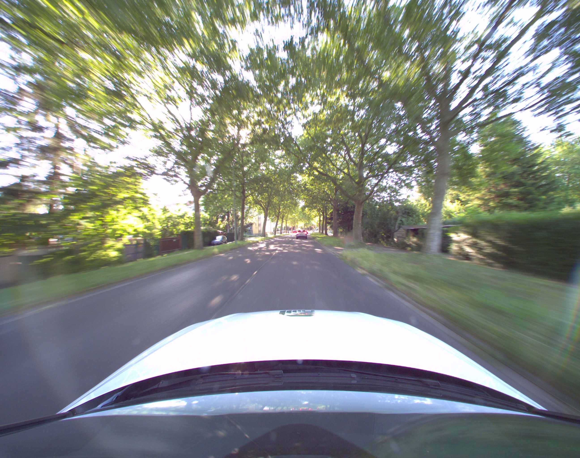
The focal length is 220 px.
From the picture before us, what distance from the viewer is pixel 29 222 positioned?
34.2 feet

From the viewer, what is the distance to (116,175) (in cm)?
1013

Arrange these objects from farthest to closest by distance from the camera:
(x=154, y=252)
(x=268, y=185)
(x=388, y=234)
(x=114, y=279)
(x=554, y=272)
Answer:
(x=268, y=185) > (x=388, y=234) > (x=154, y=252) > (x=554, y=272) > (x=114, y=279)

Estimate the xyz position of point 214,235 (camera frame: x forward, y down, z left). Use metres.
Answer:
(35.98, 1.29, 13.12)

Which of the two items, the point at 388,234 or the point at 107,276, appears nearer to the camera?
the point at 107,276

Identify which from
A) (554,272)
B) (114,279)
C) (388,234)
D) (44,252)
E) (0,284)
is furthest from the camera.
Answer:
(388,234)

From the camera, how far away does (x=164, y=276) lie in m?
7.72

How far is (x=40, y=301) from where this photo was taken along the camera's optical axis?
4610mm

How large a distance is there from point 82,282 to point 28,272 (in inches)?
347

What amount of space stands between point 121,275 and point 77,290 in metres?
1.92

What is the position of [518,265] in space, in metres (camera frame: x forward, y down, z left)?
(10.33, 1.76, -10.66)

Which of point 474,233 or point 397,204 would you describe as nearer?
point 474,233

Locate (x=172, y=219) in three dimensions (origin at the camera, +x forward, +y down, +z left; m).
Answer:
(27.20, -1.05, 15.20)

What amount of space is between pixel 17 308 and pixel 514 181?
42470 millimetres

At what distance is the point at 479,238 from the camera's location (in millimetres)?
12423

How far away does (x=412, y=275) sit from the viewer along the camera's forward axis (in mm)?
5791

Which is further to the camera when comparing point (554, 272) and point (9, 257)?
point (9, 257)

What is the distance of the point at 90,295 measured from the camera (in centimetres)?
542

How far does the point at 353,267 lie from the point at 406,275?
2492 mm

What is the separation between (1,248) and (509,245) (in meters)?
24.0

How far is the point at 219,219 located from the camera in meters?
48.0

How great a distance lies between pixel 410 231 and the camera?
22.2 m

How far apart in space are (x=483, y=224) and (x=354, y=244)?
10.1m
